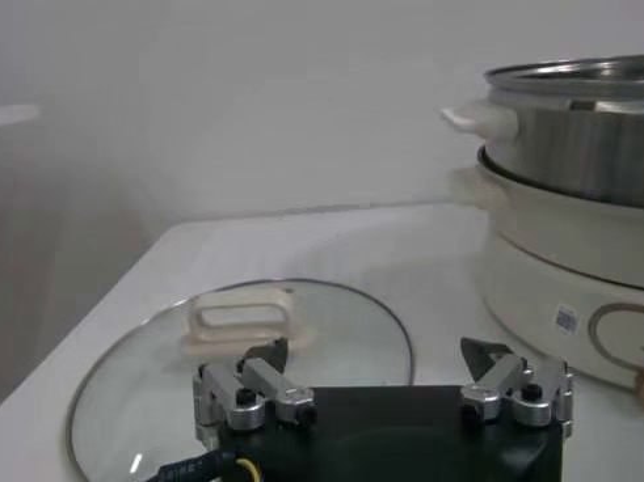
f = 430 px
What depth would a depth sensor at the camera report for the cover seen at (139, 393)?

0.367 m

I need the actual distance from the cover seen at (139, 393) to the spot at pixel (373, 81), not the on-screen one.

0.513 m

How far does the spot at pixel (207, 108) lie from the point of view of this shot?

0.677 m

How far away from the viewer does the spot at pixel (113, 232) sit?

0.772 m

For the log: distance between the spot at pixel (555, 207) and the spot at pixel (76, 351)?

0.447 m

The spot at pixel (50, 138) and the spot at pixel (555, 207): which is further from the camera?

the spot at pixel (50, 138)

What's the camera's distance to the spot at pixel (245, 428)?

0.148 m

